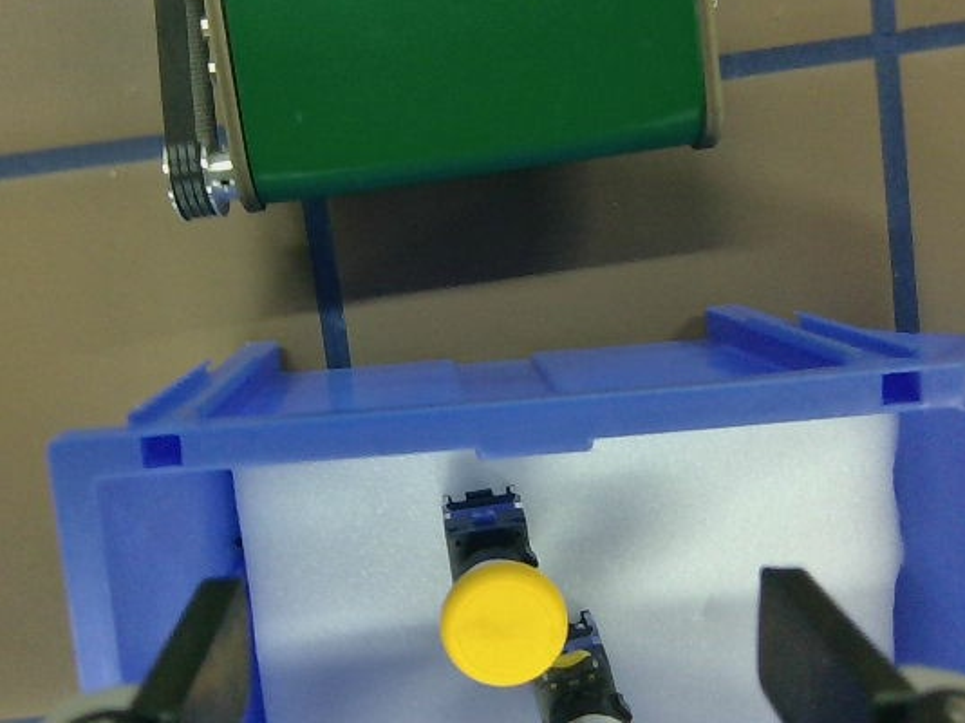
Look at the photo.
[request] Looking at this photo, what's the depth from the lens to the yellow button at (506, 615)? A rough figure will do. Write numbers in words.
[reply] Twenty-six centimetres.
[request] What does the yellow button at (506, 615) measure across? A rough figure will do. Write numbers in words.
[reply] Four centimetres.
